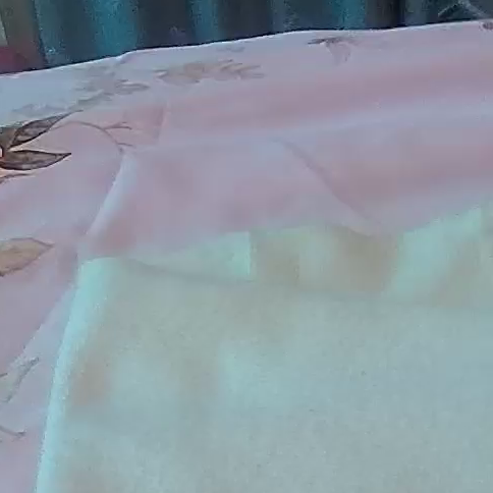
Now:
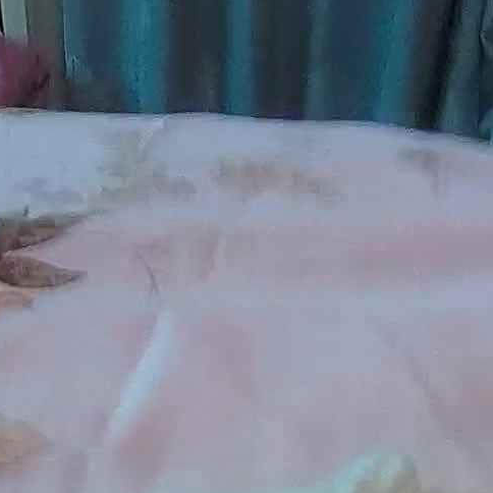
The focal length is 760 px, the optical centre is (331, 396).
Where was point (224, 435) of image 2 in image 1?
[173, 221]
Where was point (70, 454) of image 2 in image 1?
[64, 251]
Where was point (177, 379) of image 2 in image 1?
[139, 196]
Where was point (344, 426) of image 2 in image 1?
[260, 203]
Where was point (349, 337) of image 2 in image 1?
[265, 154]
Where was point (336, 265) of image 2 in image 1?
[257, 115]
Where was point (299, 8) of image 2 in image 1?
out of view
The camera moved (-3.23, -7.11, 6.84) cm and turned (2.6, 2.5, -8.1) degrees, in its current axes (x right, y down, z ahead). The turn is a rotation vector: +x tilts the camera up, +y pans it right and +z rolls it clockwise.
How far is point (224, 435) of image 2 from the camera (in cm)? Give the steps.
In image 1: (173, 221)
Lens distortion: too large to triangulate
Depth by eye ≈ 20.3 cm
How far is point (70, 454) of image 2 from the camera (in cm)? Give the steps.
In image 1: (64, 251)
Lens distortion: too large to triangulate
Depth by eye ≈ 19.4 cm
